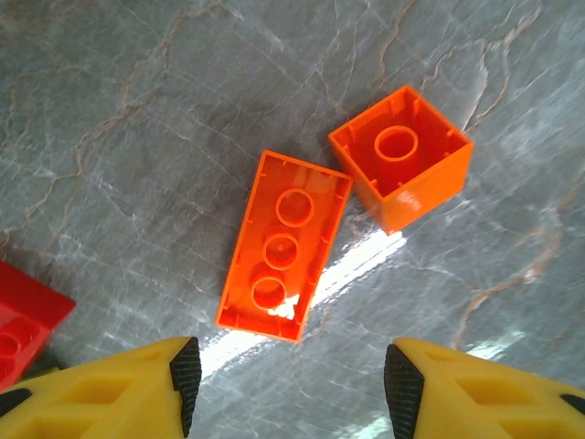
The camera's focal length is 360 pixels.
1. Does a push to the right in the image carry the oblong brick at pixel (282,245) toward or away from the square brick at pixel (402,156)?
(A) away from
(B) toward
B
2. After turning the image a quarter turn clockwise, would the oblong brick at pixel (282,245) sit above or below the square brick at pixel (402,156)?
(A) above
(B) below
A
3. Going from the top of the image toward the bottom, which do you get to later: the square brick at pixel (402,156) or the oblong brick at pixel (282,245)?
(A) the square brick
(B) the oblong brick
B
